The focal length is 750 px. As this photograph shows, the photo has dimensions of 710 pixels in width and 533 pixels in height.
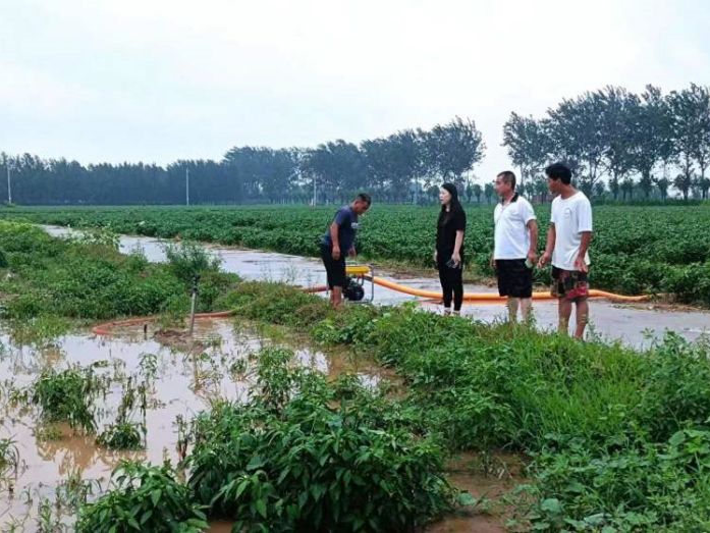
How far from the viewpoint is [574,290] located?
6542 millimetres

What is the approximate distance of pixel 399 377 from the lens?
20.4 ft

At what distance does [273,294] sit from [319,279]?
4.58 m

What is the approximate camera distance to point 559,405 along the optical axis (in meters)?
4.37

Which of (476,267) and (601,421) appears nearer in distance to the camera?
(601,421)

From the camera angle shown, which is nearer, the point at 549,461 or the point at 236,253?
the point at 549,461

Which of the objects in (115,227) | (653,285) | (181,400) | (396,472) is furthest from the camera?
(115,227)

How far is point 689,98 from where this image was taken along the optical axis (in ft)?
224

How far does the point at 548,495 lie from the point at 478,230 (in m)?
17.3

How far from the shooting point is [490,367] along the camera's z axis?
485cm

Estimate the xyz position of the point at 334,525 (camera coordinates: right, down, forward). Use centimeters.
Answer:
(-9, 114, 329)

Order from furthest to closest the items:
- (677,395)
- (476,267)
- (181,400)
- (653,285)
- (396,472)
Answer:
(476,267) > (653,285) > (181,400) > (677,395) > (396,472)

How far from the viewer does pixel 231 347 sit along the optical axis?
7.88 meters

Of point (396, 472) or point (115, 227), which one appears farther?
point (115, 227)

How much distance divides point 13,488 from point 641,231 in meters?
16.3

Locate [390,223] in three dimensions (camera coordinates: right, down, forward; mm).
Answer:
(1372, -1645, 28765)

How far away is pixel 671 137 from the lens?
68.5 meters

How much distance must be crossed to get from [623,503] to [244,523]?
1648 mm

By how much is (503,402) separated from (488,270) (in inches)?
370

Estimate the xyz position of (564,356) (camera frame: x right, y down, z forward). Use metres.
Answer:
(1.53, 0.66, 5.47)

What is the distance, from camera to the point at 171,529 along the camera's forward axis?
3092 millimetres

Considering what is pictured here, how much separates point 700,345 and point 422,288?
26.2 ft

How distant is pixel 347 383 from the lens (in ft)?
17.0
